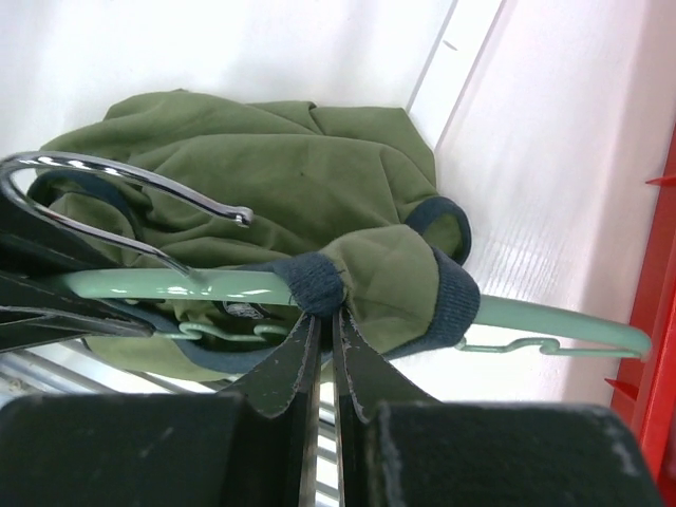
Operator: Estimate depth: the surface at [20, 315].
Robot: 166 millimetres
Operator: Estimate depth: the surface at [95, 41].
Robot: 371 millimetres
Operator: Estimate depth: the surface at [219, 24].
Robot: 349 millimetres
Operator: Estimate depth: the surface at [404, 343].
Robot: 161 millimetres
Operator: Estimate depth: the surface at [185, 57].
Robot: 356 millimetres
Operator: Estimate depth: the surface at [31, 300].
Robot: 154 millimetres
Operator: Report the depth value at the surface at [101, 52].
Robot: 370 millimetres
